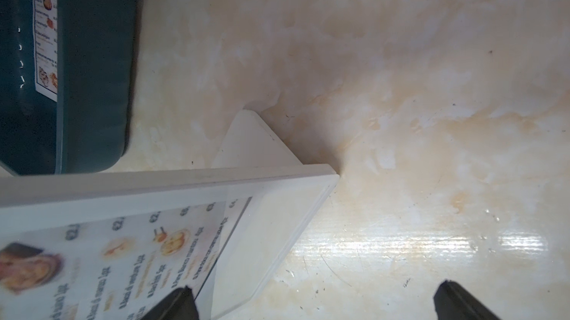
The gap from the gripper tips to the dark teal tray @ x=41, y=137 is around 17.7 inches.
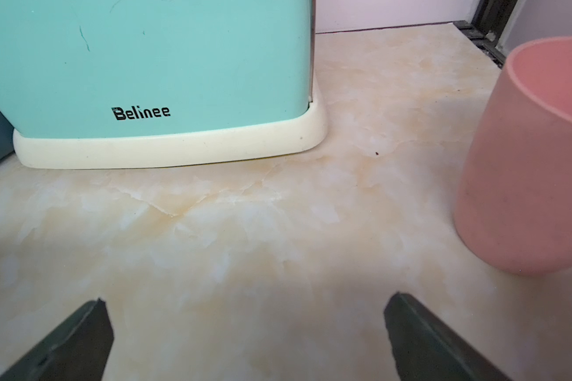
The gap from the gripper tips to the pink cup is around 5.6 inches.
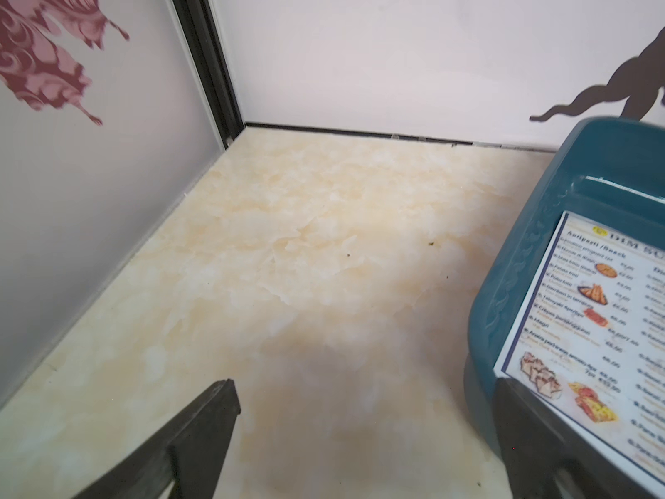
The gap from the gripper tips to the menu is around 8.7 inches.
